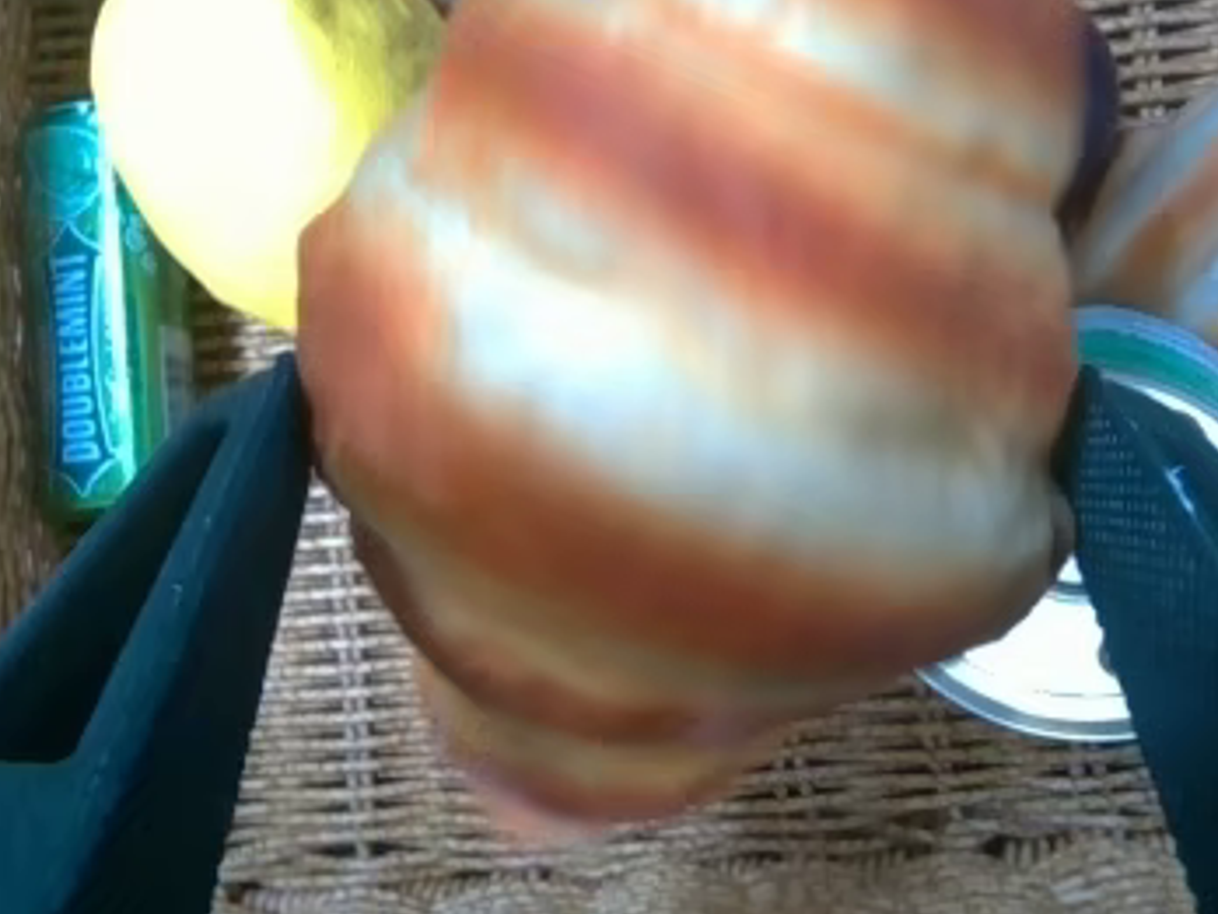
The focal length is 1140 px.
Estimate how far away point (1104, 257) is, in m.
0.193
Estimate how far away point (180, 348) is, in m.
0.232
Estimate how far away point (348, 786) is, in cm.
23.5
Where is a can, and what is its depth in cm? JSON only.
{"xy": [106, 288], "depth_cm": 22.4}
